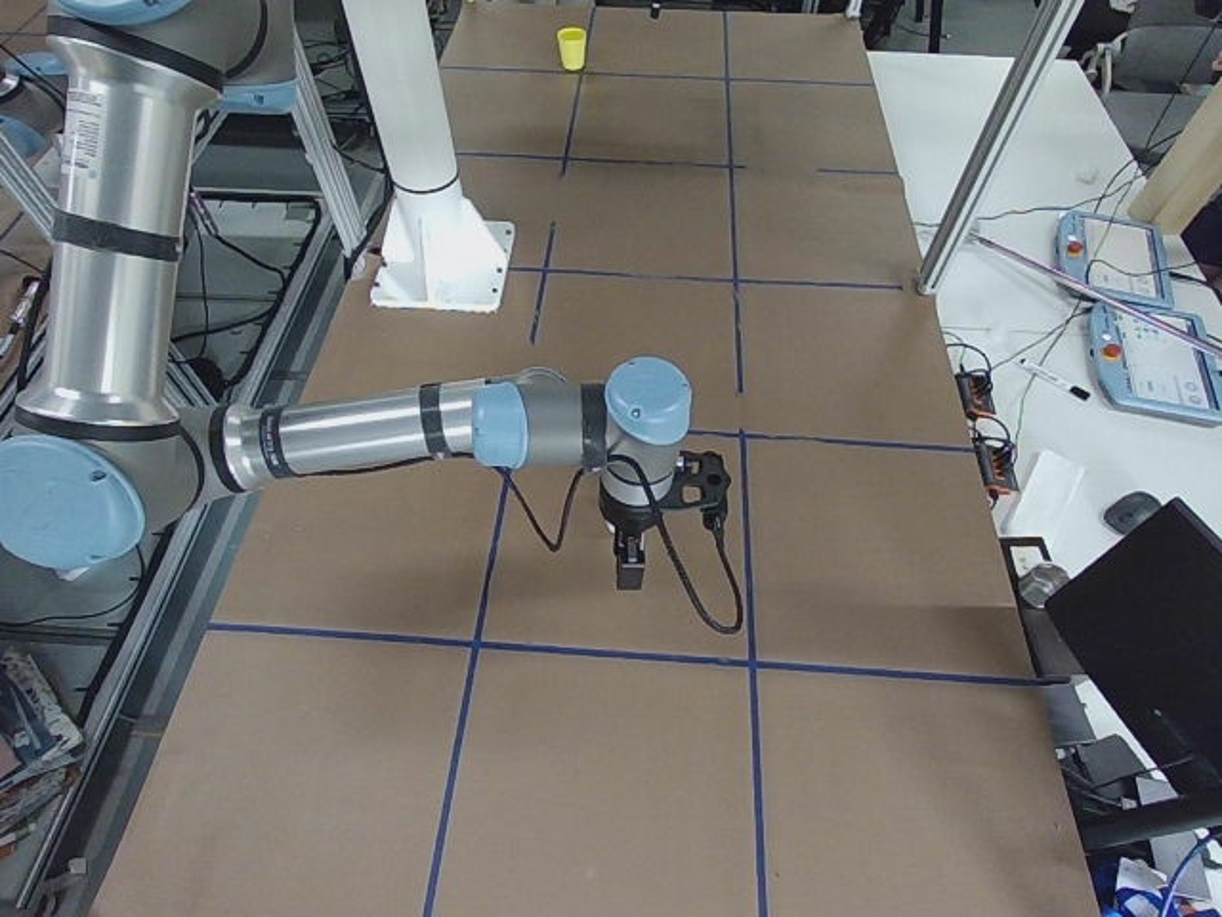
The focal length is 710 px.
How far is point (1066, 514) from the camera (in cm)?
125.9
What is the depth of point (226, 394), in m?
2.189
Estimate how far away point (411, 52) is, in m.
1.077
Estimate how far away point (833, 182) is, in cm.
166.1
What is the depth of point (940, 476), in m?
1.190
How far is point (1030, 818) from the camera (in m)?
0.893
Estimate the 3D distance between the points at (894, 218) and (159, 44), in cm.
145.9
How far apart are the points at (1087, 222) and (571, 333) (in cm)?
130.8
